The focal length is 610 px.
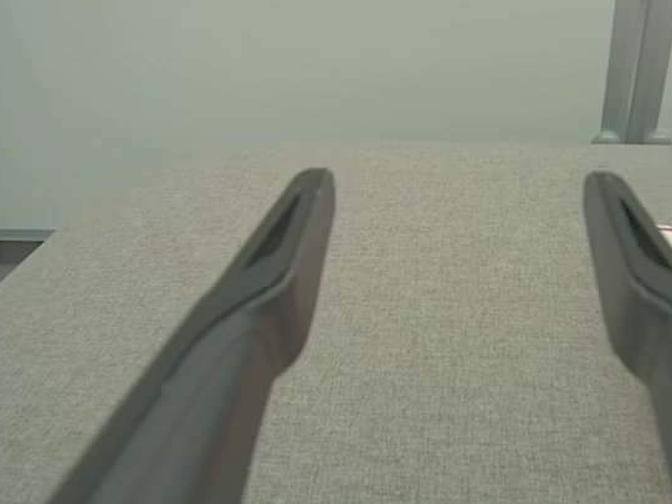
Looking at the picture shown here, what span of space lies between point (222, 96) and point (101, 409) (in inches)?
23.24

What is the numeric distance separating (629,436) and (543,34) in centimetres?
58.3

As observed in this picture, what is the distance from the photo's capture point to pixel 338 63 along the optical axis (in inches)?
30.05

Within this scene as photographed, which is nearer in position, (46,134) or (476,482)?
(476,482)

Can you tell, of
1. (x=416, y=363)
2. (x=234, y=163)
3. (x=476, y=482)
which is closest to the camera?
(x=476, y=482)

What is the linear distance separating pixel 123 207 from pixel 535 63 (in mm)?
514

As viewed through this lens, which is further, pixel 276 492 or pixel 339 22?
pixel 339 22

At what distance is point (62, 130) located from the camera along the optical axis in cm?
89.2

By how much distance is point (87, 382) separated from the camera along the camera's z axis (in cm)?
31.4

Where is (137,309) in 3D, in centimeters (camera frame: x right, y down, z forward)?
(-10.5, 2.9, 35.4)

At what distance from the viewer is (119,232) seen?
0.431 meters

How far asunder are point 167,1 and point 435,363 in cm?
64.5

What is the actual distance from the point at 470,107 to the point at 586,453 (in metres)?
0.597

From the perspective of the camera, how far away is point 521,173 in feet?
1.384

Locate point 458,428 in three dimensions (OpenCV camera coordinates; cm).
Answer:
(5.1, 7.3, 25.8)

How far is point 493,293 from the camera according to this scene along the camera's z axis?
31.6 centimetres

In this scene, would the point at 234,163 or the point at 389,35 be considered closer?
the point at 234,163

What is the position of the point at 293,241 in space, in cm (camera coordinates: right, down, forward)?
(-0.6, -0.2, 9.0)

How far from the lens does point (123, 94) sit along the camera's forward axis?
843 millimetres

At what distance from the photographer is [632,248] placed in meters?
0.082

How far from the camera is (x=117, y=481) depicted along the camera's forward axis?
6.5cm

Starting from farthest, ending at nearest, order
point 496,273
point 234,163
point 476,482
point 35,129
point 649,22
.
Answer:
point 35,129, point 649,22, point 234,163, point 496,273, point 476,482

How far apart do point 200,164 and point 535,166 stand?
0.868 feet
